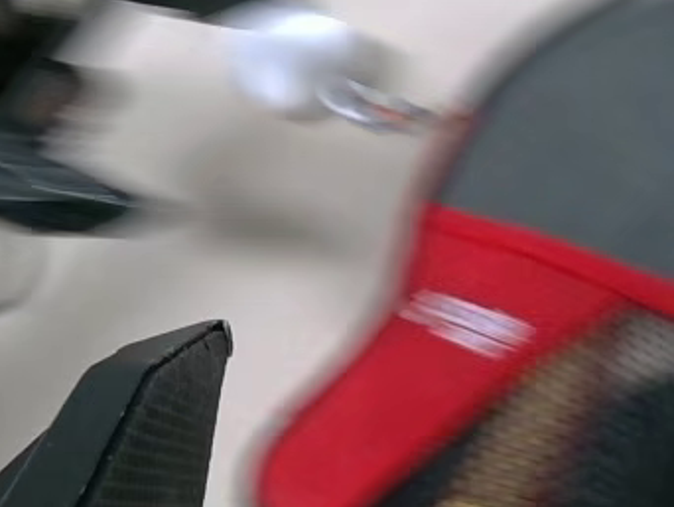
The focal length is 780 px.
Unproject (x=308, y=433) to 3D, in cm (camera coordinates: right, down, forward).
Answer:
(-0.8, 5.0, 21.7)

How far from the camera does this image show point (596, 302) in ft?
0.676

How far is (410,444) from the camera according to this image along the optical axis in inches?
7.94

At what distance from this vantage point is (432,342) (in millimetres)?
221

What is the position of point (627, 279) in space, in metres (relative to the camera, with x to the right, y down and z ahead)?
(0.079, 0.007, 0.207)

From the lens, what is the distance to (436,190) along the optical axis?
0.265 m

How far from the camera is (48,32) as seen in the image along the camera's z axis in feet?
0.765

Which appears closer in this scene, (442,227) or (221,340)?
(221,340)

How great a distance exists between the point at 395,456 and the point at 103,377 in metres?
0.134

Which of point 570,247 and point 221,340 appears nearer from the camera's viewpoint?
point 221,340

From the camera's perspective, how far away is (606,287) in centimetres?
20.8

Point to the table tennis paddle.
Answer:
(499,486)

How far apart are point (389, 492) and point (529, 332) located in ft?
0.187

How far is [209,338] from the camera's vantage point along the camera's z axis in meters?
0.099

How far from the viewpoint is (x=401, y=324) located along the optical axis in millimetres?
229

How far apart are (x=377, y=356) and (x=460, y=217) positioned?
0.052 metres

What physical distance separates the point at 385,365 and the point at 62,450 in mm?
157
